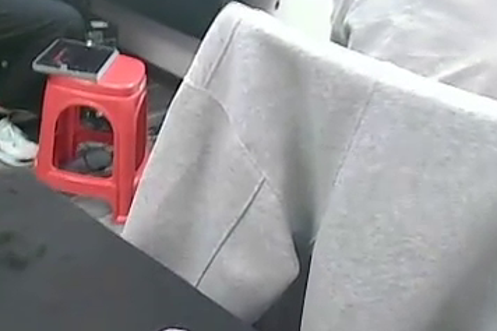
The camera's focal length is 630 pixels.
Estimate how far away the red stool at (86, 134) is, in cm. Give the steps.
True span ≈ 31.1 cm
Edges: (41, 128), (145, 142)
Span in pixels = √((145 - 41)² + (142 - 128)²) = 105 px
Depth = focal length · true span / span in pixels = 630 · 31.1 / 105 = 186.6 cm
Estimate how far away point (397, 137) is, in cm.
60.4
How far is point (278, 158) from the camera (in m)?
0.708
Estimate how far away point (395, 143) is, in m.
0.606
